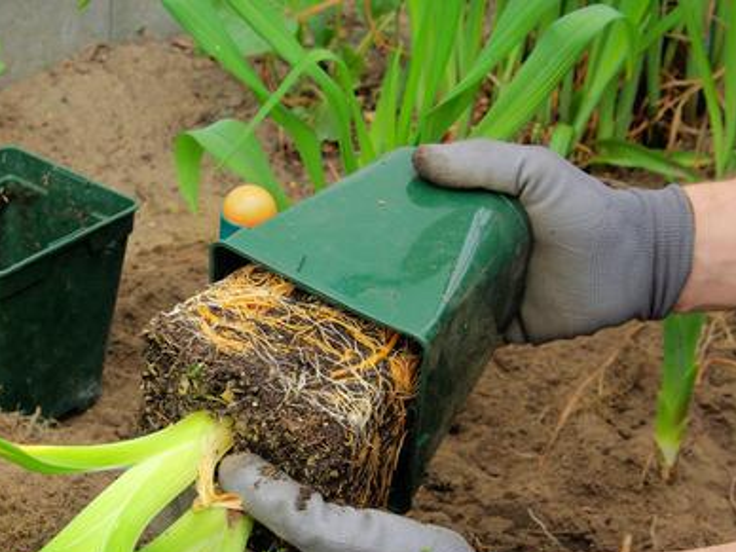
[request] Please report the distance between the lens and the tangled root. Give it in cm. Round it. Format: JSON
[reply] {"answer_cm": 100}
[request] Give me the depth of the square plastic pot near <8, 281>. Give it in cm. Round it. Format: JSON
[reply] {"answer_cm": 122}
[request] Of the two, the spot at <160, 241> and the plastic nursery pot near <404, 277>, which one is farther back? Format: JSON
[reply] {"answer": "spot at <160, 241>"}
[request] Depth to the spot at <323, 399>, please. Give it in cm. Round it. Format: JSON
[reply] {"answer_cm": 100}
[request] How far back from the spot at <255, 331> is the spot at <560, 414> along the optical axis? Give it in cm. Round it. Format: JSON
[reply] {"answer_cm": 36}
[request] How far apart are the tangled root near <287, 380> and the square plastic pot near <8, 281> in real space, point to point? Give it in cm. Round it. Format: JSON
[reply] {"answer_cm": 28}
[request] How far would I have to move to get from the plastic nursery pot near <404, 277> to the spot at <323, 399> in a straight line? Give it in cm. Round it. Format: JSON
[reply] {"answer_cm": 9}
